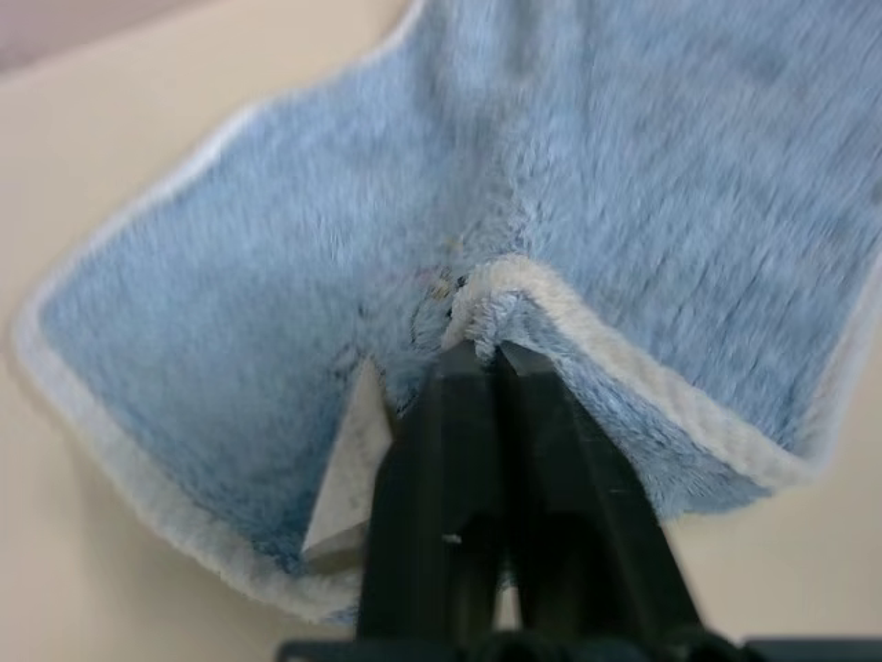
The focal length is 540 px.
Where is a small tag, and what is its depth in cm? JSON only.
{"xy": [341, 513], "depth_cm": 8.8}
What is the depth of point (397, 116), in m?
0.161
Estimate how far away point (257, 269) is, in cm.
13.8
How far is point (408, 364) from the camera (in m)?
0.114
